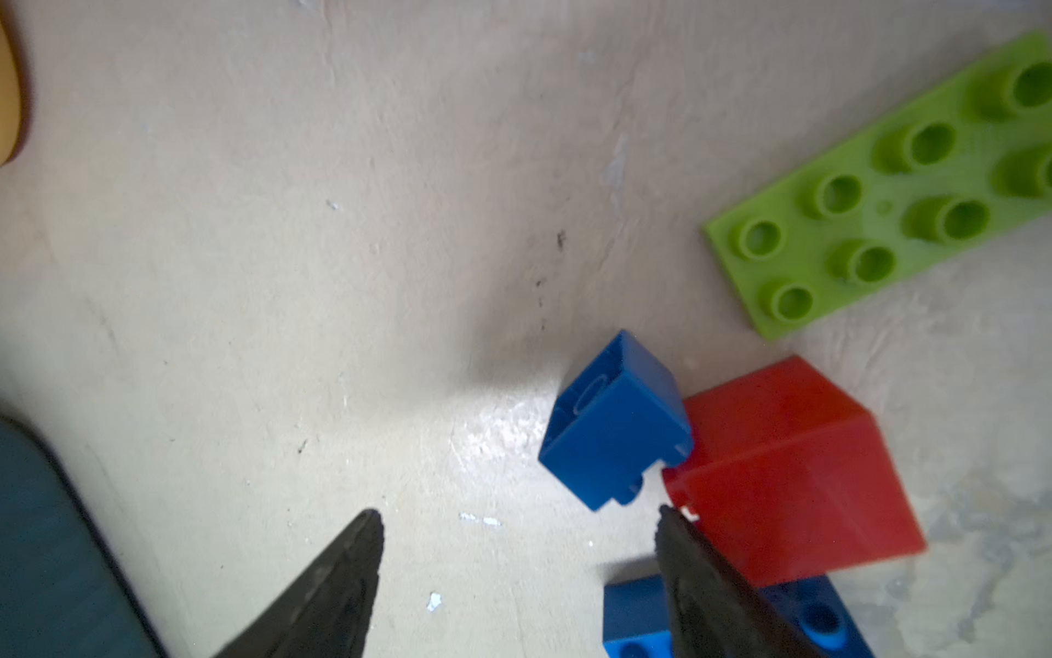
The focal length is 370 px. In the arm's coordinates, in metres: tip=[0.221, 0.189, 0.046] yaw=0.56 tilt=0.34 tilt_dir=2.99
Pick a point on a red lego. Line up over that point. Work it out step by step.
Red lego: at (787, 481)
Where the gripper would land: (548, 458)
Offset right in the picture: about 0.058 m
Offset up in the picture: about 0.024 m (measured parallel to the ground, though from here the point appears below the landing spot)
Picture right, in the arm's axes = (cos(yaw), sin(yaw)) = (cos(0.56), sin(0.56)) = (0.847, 0.531)
Picture up, in the arm's axes = (-sin(yaw), cos(yaw)) = (-0.531, 0.847)
Move = offset right * picture right + offset up * picture up = 0.058 * (0.847, 0.531) + 0.024 * (-0.531, 0.847) = (0.036, 0.051) m
Target = tip + move = (0.221, 0.189) + (0.036, 0.051) = (0.257, 0.240) m
Length of the move = sqrt(0.036^2 + 0.051^2) = 0.062 m
Lined up before moving (within 0.02 m)? 0.062 >= 0.02, so no
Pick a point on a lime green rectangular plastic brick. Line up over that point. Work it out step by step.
Lime green rectangular plastic brick: at (940, 176)
Where the gripper would land: (548, 458)
Offset right in the picture: about 0.084 m
Offset up in the picture: about 0.083 m
Picture right, in the arm's axes = (cos(yaw), sin(yaw)) = (cos(0.56), sin(0.56)) = (0.847, 0.531)
Picture up, in the arm's axes = (-sin(yaw), cos(yaw)) = (-0.531, 0.847)
Move = offset right * picture right + offset up * picture up = 0.084 * (0.847, 0.531) + 0.083 * (-0.531, 0.847) = (0.027, 0.115) m
Target = tip + move = (0.221, 0.189) + (0.027, 0.115) = (0.248, 0.304) m
Length of the move = sqrt(0.027^2 + 0.115^2) = 0.118 m
Lined up before moving (within 0.02 m)? 0.118 >= 0.02, so no
